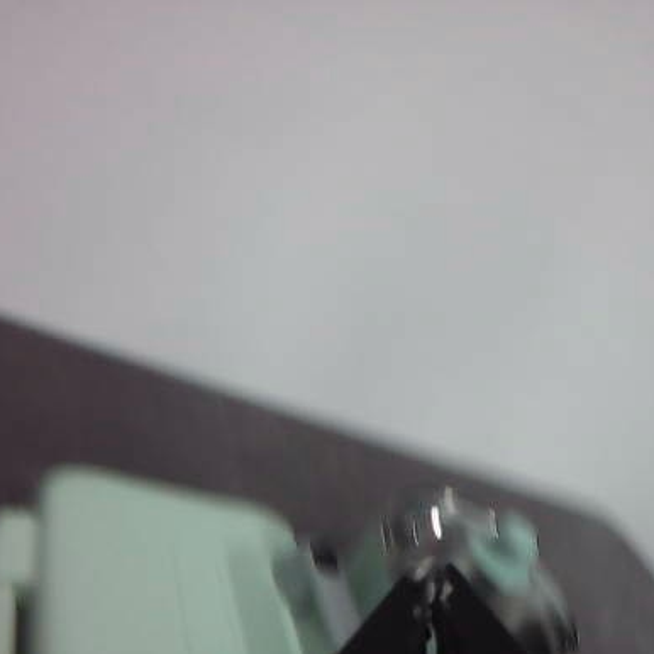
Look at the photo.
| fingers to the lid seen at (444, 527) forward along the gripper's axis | 15.1 inches |
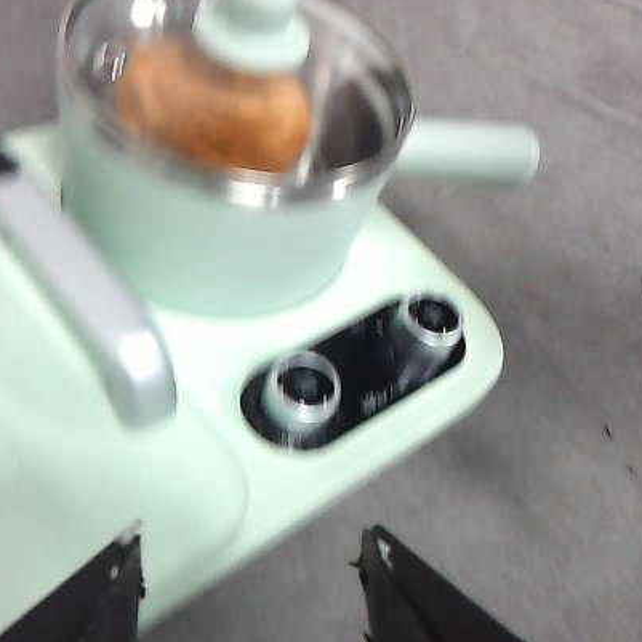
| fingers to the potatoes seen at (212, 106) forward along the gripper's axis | 9.7 inches |
